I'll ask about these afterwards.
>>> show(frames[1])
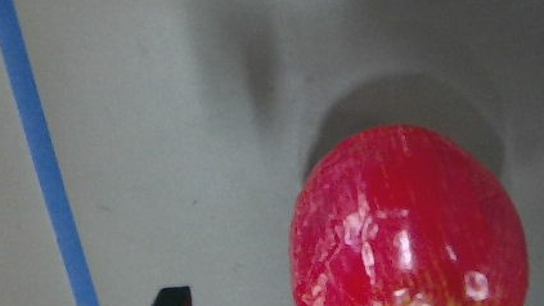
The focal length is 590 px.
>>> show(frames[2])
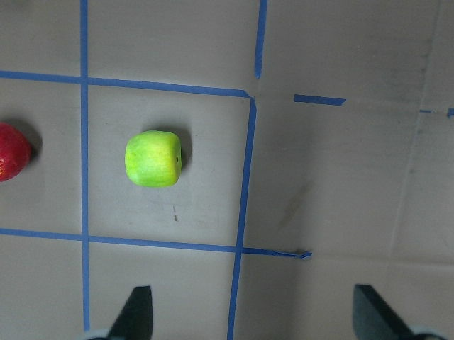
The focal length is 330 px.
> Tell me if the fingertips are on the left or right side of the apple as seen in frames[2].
right
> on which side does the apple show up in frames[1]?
right
